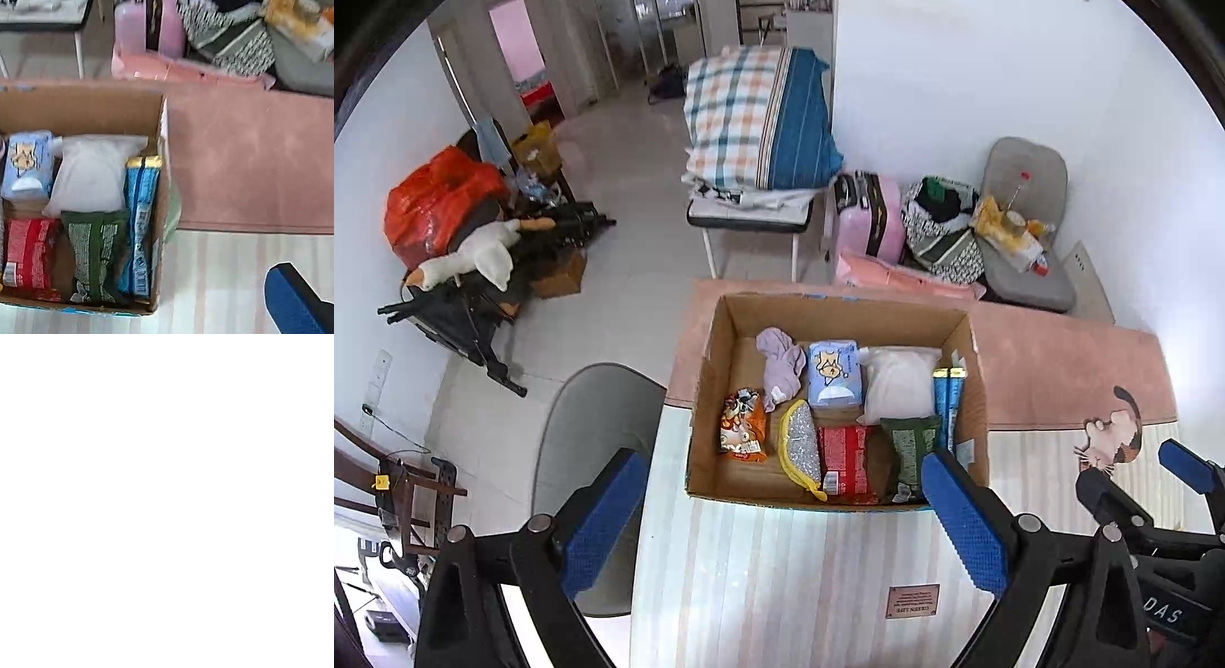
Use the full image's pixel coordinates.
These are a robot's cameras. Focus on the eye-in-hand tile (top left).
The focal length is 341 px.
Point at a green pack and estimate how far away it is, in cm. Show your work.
Position in the image: (98, 257)
Opposite edges: (94, 212), (100, 306)
Span in the image = √((100 - 94)² + (306 - 212)²) = 94 px
Real span ≈ 10.9 cm
Depth = focal length × real span / span in the image = 341 × 10.9 / 94 = 39.5 cm
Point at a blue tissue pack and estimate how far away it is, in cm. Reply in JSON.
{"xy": [29, 163], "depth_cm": 45.2}
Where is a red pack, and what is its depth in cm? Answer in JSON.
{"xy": [30, 251], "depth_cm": 39.4}
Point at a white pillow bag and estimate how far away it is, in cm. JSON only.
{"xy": [95, 174], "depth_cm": 40.5}
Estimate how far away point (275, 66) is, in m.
0.967
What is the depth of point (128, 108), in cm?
43.3
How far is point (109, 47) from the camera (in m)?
1.514
